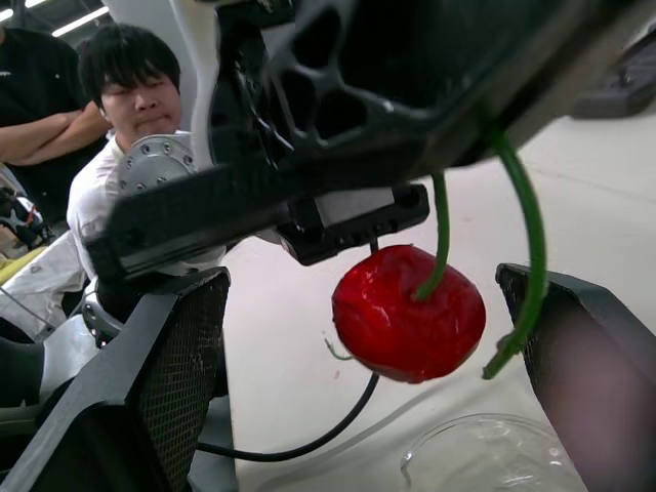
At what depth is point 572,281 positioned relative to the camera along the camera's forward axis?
7.5 cm

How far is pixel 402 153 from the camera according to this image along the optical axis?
7.2 cm

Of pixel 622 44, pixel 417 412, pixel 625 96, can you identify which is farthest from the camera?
pixel 625 96

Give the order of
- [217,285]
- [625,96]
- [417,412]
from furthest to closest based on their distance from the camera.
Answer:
[625,96] > [417,412] > [217,285]

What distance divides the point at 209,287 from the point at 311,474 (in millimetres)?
237

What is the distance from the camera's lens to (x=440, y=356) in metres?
0.078

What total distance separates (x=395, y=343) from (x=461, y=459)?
19.8 cm

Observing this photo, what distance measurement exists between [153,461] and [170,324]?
0.070ft

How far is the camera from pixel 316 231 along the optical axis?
103 mm

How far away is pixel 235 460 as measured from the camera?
1.026ft

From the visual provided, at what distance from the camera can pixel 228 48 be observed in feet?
0.351

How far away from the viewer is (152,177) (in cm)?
20.5

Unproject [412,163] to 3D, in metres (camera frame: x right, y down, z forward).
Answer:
(0.015, -0.015, 0.073)

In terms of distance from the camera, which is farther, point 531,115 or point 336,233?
point 336,233

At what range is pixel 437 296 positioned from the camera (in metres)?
0.076

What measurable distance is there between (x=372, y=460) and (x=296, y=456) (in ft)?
0.198

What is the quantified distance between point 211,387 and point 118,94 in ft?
2.929

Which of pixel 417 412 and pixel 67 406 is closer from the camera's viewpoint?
pixel 67 406

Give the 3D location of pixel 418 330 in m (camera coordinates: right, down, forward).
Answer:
(0.017, 0.016, 0.077)

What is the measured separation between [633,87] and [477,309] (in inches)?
19.39

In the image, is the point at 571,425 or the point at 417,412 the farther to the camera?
the point at 417,412

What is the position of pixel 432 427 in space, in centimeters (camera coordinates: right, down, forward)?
(6.6, 11.7, 25.5)

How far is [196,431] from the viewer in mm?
73
